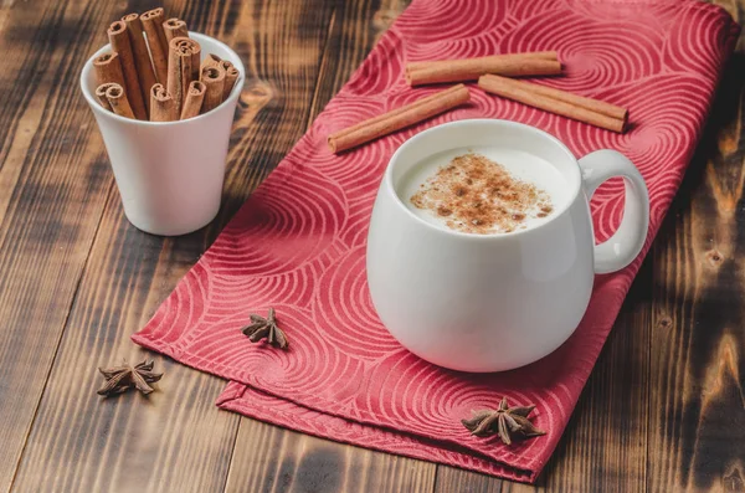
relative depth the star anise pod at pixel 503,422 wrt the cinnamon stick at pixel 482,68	-6.9 inches
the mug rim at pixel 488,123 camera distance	26.2 inches
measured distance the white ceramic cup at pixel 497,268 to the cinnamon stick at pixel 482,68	8.5 inches
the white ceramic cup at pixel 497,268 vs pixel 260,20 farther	pixel 260,20
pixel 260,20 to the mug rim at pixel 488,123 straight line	9.4 inches
